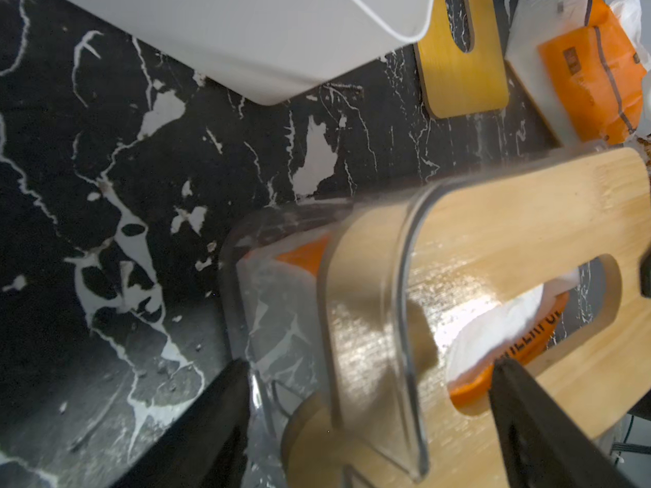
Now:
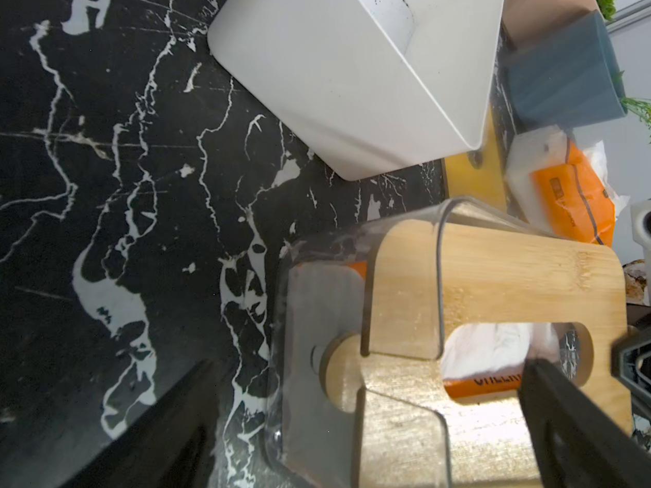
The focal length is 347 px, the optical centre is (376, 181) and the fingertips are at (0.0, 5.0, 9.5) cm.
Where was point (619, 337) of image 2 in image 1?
[647, 250]
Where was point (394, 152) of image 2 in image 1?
[302, 72]
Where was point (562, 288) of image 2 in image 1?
[580, 221]
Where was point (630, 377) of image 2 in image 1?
out of view
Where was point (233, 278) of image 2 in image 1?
[98, 278]
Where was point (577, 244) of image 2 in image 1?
[594, 158]
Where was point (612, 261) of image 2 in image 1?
[635, 163]
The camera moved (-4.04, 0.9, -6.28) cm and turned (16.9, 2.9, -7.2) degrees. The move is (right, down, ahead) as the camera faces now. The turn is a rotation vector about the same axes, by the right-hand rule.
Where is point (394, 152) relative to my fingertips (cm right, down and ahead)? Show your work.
Same point in image 1: (302, 72)
Lens distortion: small
Without the rotation = (302, 72) rotated by (-16.9, -2.9, 7.2) degrees = (295, 168)
Shift in x = 295 - 394 = -99 px
Pixels from centre = 295 - 376 = -81 px
Depth = (focal length * move right - pixels from centre * move ahead) / shift = (347 * (-4.04) - (-81) * (-6.28)) / (-99) = (-1401.88 - 508.68) / (-99) = -1910.56 / (-99) = 19.3 cm
Right of the camera = (x - centre x) * depth / focal length = (394 - 376) * 19.3 / 347 = 1.0 cm
Down from the camera = (y - centre y) * depth / focal length = (152 - 181) * 19.3 / 347 = -1.6 cm
Offset = (right, down, depth) - fingertips = (1.0, -1.6, 19.3) - (0.0, 5.0, 9.5) = (1.0, -6.6, 9.8) cm
Would the fingertips close on that exact spot? no
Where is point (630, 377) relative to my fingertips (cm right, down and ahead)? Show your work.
Same point in image 1: out of view, so can't triangulate
Estimated depth ≈ 20.7 cm
Right of the camera ≈ 15.2 cm
Down from the camera ≈ 11.0 cm
Offset = (right, down, depth) - fingertips = (15.2, 11.0, 20.7) - (0.0, 5.0, 9.5) = (15.2, 6.0, 11.2) cm
Would the fingertips close on that exact spot? no
